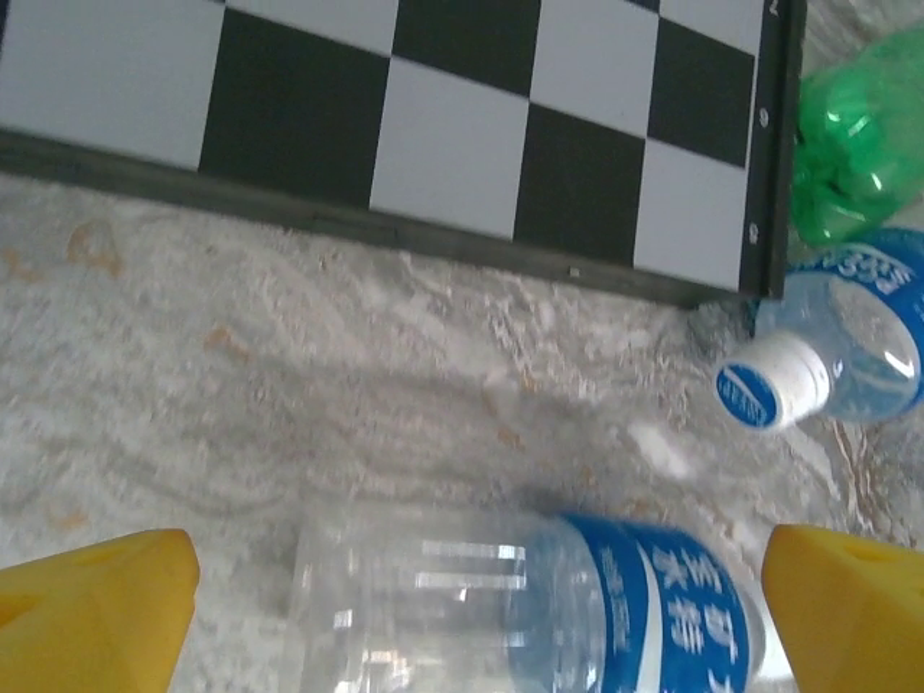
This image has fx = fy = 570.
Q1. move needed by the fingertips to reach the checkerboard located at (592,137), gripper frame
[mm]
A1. Right by 34 mm / up by 56 mm / forward by 107 mm.

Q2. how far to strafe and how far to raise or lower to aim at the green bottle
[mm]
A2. Right by 127 mm / up by 63 mm.

